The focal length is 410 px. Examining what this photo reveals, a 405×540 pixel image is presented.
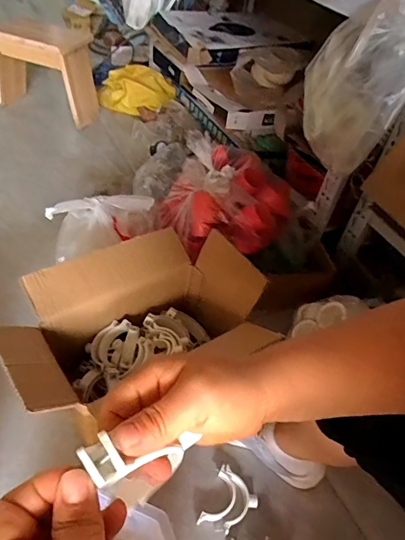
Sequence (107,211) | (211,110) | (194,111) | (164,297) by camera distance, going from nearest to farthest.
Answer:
(164,297) → (107,211) → (211,110) → (194,111)

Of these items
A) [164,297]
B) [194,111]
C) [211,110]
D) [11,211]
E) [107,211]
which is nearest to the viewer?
[164,297]

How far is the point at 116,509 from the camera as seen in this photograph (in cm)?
21.8

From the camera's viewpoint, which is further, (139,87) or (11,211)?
(139,87)

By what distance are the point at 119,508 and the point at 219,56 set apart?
4.958 feet

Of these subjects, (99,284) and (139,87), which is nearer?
(99,284)

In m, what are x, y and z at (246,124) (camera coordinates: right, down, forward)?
(0.131, -0.436, 1.241)

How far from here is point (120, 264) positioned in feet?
2.450

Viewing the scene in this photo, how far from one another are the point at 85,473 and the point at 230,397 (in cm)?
8.6

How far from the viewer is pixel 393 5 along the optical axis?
731 millimetres

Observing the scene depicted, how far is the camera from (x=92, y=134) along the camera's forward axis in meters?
1.597

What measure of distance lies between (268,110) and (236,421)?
1216 mm

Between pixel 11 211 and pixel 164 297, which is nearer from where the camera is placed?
pixel 164 297

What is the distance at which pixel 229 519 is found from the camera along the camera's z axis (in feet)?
2.170

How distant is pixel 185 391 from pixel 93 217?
2.481 ft

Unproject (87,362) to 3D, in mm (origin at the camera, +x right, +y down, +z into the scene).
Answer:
(-224, 180, 782)

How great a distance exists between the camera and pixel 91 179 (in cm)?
130.6

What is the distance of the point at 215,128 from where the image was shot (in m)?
1.444

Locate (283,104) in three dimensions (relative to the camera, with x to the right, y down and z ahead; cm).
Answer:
(25.7, -52.3, 131.1)

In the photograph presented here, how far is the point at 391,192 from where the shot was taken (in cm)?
83.3

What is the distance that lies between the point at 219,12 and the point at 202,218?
1.206 metres

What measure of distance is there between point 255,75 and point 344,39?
2.134 feet

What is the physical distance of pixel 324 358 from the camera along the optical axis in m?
0.276
